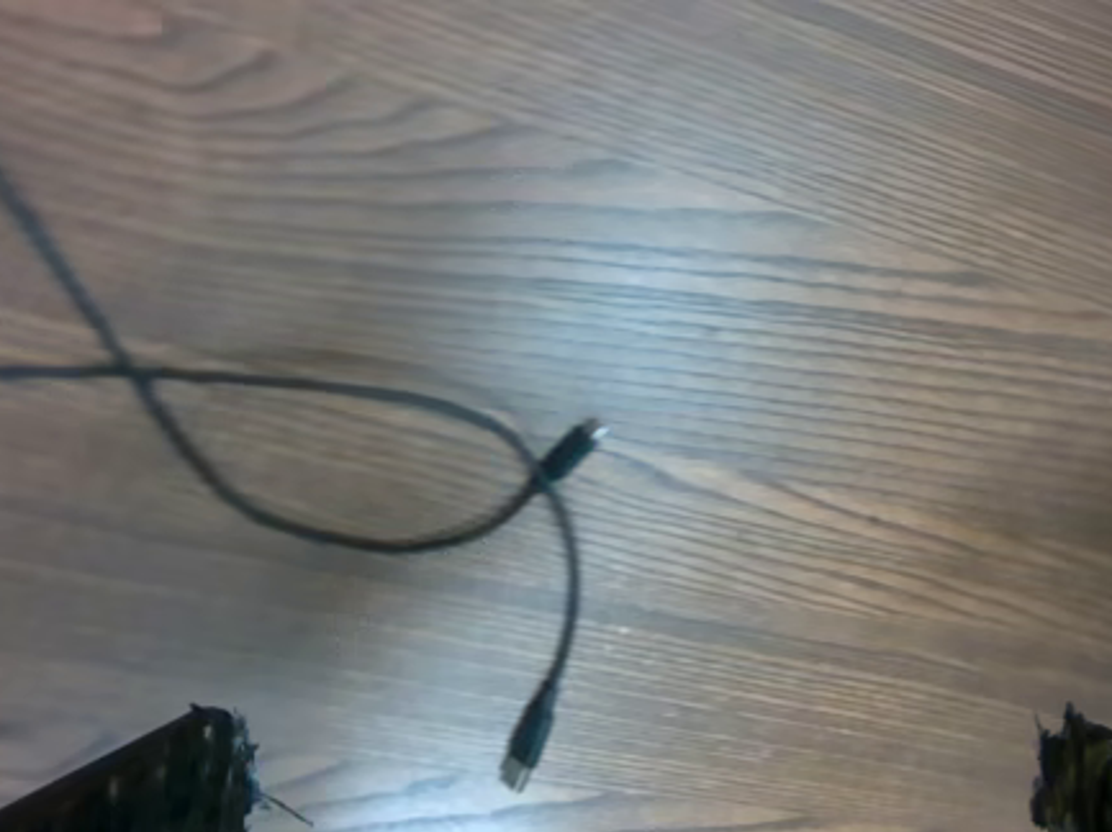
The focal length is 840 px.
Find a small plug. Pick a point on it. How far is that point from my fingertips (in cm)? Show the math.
Where the fingertips would meet: pixel (649, 759), depth ≈ 9.5 cm
Small plug: pixel (527, 743), depth ≈ 37.6 cm
Ahead = object depth - fingertip depth = 37.6 - 9.5 = 28.1 cm
Right of the fingertips ≈ -5.8 cm
Down from the fingertips ≈ 9.2 cm
Straight-line distance = sqrt(ahead^2 + right^2 + down^2) = sqrt(28.1^2 + (-5.8)^2 + 9.2^2) = 30.1 cm
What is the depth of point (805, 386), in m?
0.391
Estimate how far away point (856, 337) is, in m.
0.394
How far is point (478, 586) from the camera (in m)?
0.369
